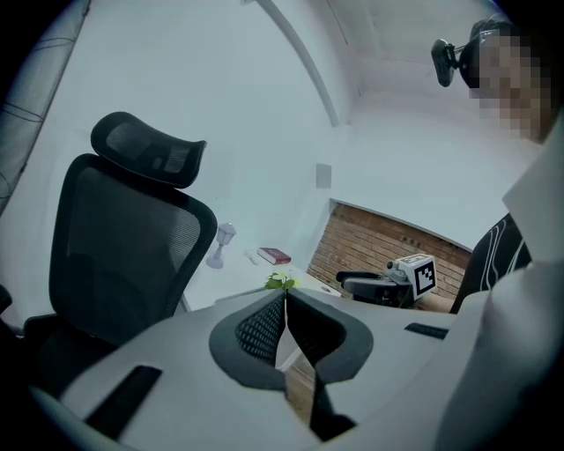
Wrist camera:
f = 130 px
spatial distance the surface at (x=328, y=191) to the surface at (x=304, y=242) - 0.516 metres
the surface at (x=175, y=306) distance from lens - 0.246 metres
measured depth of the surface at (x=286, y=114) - 0.674 metres
